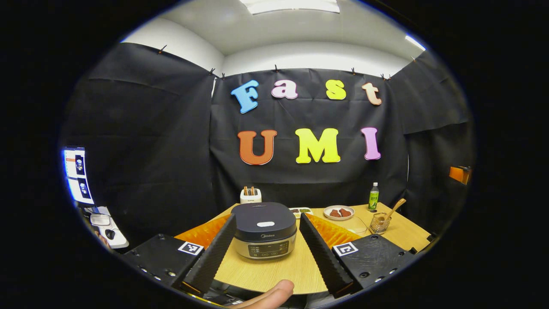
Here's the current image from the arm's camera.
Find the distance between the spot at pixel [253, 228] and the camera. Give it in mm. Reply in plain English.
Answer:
The distance between the camera and the spot at pixel [253, 228] comes out to 318 millimeters.
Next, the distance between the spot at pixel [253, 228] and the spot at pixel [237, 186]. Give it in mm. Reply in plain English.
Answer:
Going straight from the spot at pixel [253, 228] to the spot at pixel [237, 186] covers 788 millimeters.
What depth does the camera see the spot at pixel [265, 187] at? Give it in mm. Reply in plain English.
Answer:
The spot at pixel [265, 187] is at a depth of 1049 millimeters.
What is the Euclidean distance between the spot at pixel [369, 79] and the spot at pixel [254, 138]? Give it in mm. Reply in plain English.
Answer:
The actual distance between the spot at pixel [369, 79] and the spot at pixel [254, 138] is close to 1388 millimeters.
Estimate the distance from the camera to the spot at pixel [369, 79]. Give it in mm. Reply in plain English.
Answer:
The camera sees the spot at pixel [369, 79] at a depth of 942 millimeters.
